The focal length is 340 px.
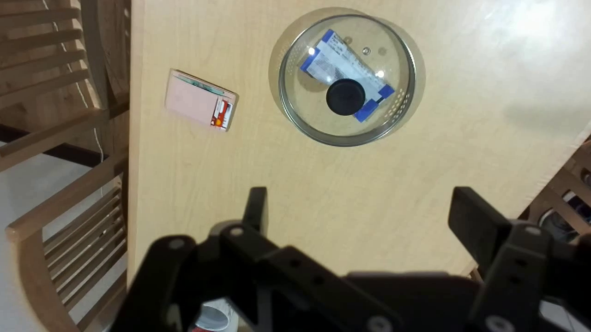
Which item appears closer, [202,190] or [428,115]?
[428,115]

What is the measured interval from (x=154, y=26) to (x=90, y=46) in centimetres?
39.1

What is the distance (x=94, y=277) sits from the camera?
1026 millimetres

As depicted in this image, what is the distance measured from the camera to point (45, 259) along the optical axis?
2.668 feet

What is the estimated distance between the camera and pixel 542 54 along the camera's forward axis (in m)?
0.48

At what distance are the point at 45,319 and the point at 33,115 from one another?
1.17 metres

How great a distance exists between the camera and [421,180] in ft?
2.02

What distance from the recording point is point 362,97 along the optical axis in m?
0.47

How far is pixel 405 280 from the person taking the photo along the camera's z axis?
0.312 ft

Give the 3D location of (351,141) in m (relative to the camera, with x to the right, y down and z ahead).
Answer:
(0.094, -0.044, 0.585)

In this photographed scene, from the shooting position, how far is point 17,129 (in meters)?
1.65

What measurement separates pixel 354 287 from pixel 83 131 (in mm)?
946

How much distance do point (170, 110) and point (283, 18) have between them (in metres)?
0.25

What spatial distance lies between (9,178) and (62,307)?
2.962ft

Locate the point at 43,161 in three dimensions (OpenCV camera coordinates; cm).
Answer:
(-117.2, -2.5, 156.7)

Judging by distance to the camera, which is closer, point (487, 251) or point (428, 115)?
point (487, 251)

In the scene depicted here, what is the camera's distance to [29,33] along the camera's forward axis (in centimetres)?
72.4

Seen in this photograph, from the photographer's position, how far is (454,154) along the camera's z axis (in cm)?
58.2

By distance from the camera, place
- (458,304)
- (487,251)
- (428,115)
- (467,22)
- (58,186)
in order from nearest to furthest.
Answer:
(458,304) → (487,251) → (467,22) → (428,115) → (58,186)

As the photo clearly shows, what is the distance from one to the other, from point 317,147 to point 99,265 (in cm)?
88.6

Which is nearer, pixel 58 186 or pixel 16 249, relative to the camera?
pixel 16 249

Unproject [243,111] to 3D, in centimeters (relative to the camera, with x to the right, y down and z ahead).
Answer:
(-9.3, -9.6, 58.4)

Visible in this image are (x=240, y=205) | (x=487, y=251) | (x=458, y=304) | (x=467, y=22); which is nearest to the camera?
(x=458, y=304)
